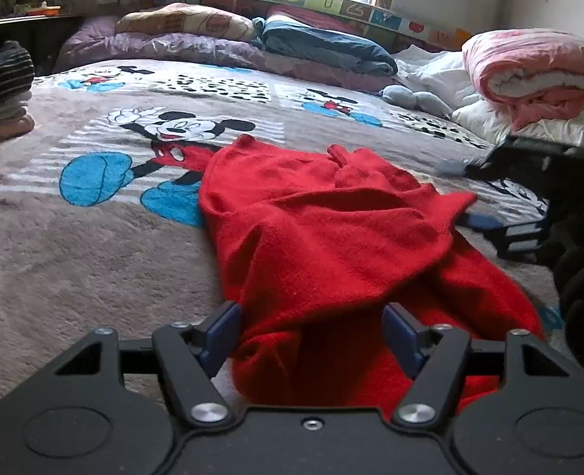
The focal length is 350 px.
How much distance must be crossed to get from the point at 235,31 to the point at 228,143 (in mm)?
1044

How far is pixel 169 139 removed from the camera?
41.1 cm

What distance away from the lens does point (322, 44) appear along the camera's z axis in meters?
1.196

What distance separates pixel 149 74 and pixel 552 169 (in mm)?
962

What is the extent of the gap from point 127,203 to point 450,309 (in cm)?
26.2

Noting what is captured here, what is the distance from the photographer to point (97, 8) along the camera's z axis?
127.9 cm

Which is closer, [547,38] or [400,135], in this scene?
[400,135]

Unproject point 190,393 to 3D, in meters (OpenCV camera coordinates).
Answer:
(-0.022, 0.033, 0.066)

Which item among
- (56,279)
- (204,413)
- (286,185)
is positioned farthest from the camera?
(286,185)

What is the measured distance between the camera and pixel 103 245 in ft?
0.715

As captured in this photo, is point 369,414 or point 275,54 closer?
point 369,414

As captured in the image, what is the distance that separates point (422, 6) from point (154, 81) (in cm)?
155.6

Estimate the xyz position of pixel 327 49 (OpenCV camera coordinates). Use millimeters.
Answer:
(128, -719, 1205)

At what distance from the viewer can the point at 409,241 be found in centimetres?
24.2

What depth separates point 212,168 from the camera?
0.334m

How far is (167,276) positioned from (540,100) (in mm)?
1103

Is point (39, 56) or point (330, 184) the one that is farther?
point (39, 56)

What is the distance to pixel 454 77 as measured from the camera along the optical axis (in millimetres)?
1201

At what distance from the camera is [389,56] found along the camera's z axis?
124.8cm

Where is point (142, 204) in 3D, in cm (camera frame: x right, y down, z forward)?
(-12.3, -2.6, 27.0)

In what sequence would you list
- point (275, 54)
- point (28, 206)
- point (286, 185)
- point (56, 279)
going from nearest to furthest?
point (56, 279) → point (28, 206) → point (286, 185) → point (275, 54)

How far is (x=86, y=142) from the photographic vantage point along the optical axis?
0.370 metres

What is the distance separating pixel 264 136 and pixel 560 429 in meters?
0.475
